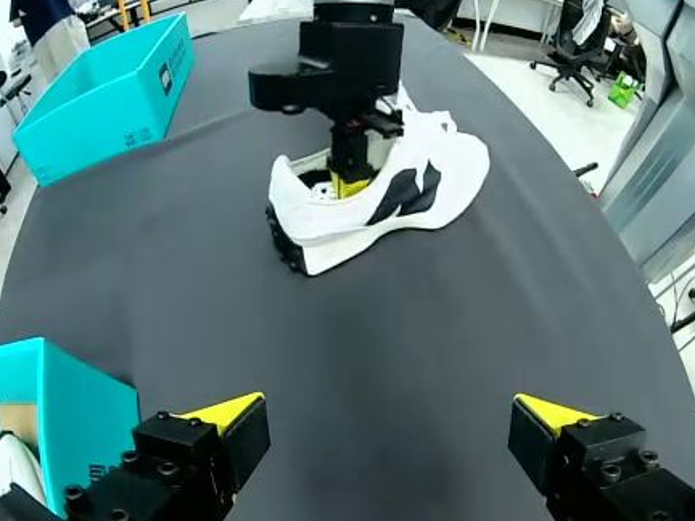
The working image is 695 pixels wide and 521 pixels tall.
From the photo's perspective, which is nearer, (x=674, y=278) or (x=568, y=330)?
(x=568, y=330)

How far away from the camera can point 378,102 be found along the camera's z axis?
0.246 metres

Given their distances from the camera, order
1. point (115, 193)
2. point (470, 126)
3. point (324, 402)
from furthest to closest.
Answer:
1. point (470, 126)
2. point (115, 193)
3. point (324, 402)

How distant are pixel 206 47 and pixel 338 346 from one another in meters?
0.856

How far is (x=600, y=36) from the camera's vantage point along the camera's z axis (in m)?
1.639

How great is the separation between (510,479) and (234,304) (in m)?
0.320

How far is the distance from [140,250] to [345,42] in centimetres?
33.3

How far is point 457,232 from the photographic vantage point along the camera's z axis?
38.7 cm

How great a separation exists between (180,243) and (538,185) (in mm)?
495

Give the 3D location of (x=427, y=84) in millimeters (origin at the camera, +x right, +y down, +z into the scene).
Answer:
(146, -347, 589)

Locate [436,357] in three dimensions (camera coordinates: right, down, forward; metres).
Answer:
(0.084, 0.093, 0.306)

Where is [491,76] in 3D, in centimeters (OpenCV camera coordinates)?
(108.1, -147.0, 221.6)

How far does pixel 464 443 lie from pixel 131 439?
30.8 centimetres

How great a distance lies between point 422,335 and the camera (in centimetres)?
31.8

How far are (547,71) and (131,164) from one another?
342.5 centimetres

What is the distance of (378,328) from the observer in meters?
0.322

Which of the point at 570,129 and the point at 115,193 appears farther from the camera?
the point at 570,129

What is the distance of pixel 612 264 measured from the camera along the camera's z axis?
1.204ft

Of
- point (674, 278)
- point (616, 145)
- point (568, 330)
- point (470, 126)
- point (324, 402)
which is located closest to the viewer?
point (324, 402)

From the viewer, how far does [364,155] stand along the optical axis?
0.291m

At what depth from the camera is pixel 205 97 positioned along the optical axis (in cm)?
56.3

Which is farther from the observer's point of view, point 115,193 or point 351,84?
point 115,193

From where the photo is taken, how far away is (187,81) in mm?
609
